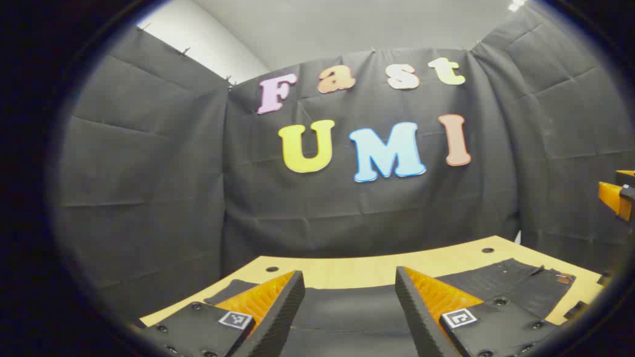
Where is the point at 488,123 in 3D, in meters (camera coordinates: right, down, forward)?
(1.026, -0.399, 0.809)

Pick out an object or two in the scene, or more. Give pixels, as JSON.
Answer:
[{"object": "light wooden desk", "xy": [357, 269]}]

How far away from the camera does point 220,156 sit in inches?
53.29

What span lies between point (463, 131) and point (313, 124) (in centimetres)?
89.9

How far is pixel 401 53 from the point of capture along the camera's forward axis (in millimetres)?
1030

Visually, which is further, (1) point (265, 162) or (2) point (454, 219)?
(1) point (265, 162)

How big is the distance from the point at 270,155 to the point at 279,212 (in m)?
0.406

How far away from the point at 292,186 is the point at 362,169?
1.356ft

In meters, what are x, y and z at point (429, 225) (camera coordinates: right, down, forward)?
(0.573, 0.278, 0.867)

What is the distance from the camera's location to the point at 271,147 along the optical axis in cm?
119.9

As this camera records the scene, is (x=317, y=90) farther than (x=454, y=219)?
Yes

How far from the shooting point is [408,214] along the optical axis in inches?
35.59

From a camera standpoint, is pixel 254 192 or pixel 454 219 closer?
pixel 454 219

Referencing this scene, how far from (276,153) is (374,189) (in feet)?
2.089

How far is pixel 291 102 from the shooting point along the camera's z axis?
1.205m

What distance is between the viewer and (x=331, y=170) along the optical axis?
3.474 ft

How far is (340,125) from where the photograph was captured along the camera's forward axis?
1080 mm

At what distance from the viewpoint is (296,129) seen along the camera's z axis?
1.146 metres
